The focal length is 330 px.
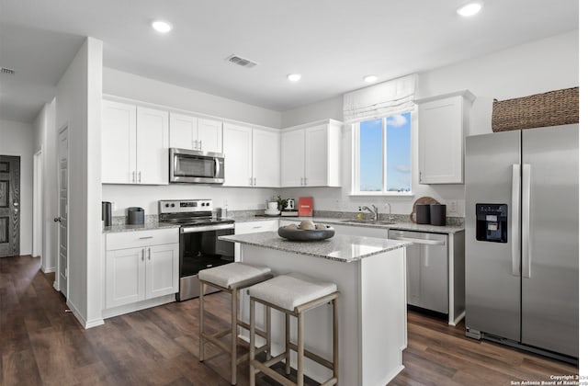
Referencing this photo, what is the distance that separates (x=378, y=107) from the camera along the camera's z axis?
14.4ft

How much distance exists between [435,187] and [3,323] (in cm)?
476

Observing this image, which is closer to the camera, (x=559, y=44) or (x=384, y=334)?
(x=384, y=334)

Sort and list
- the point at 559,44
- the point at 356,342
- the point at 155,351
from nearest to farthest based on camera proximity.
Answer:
the point at 356,342, the point at 155,351, the point at 559,44

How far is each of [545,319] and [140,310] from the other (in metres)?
3.76

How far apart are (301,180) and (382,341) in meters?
3.19

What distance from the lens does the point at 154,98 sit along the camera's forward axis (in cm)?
429

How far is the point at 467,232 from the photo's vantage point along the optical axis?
2918 mm

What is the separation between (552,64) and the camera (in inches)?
124

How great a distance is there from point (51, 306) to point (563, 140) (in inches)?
203

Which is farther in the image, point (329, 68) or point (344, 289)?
point (329, 68)

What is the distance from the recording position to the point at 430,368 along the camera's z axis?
238 cm

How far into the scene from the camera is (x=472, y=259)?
9.52 ft

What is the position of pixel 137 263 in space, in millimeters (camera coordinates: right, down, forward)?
(-1676, 752, 3496)

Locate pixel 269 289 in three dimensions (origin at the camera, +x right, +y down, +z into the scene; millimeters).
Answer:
(-150, 596, 2010)

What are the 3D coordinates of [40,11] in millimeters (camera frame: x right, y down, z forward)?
(-2067, -1482, 2668)

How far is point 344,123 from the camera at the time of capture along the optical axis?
4855mm

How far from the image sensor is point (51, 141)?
5.16m

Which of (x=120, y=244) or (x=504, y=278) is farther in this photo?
(x=120, y=244)

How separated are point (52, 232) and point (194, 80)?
10.8 feet

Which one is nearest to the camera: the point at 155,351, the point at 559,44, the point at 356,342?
the point at 356,342

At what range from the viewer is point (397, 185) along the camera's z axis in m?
4.34

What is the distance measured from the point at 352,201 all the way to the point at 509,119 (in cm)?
234
